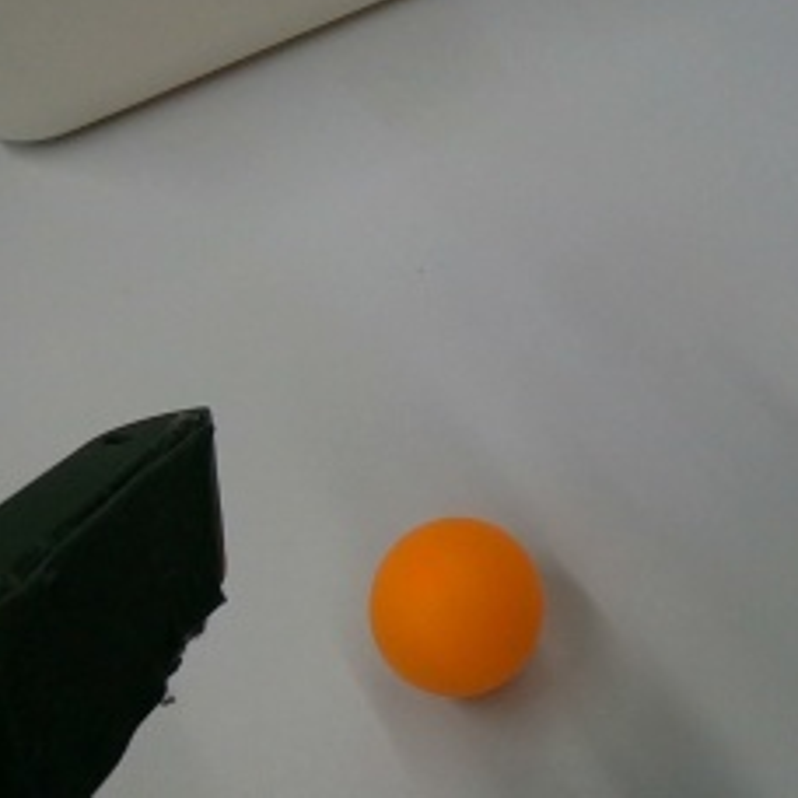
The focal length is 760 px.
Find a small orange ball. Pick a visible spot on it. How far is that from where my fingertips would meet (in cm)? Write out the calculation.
Where the fingertips would meet: pixel (573, 422), depth: about 11.2 cm
Small orange ball: pixel (456, 593), depth: about 16.6 cm
Forward = object depth - fingertip depth = 16.6 - 11.2 = 5.4 cm
Right of the fingertips: about -2.1 cm
Down from the fingertips: about 4.1 cm
Straight-line distance = sqrt(forward^2 + right^2 + down^2) = sqrt(5.4^2 + (-2.1)^2 + 4.1^2) = 7.1 cm
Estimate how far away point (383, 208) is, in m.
0.283
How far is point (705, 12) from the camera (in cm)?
34.2
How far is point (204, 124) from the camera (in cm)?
31.7
